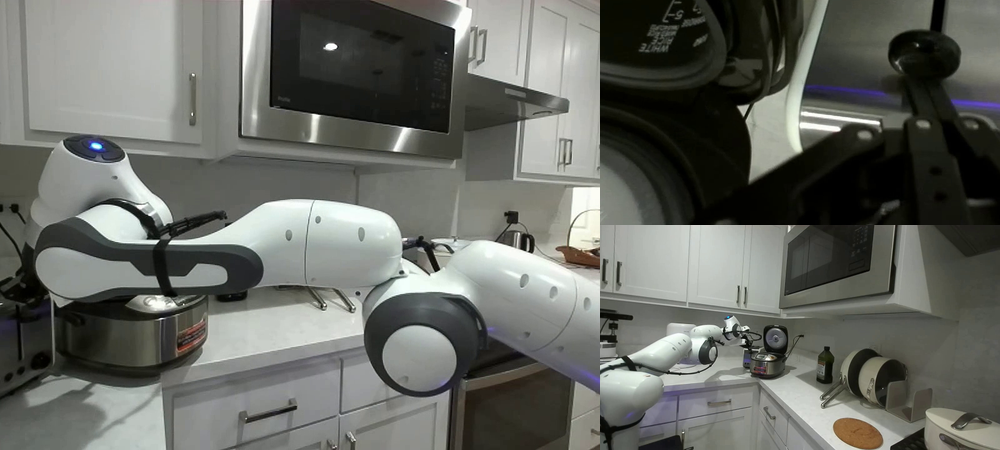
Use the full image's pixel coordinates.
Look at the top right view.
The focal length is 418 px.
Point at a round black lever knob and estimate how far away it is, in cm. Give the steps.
Pixel: (924, 55)
Edge pixels: (888, 52), (960, 57)
Size in the image = √((960 − 888)² + (57 − 52)²) = 72 px
Physical size ≈ 3.2 cm
Distance from the camera = focal length × physical size / size in the image = 418 × 3.2 / 72 = 18.6 cm
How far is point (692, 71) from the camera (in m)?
0.242
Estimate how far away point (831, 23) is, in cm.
24.5
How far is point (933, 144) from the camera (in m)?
0.115
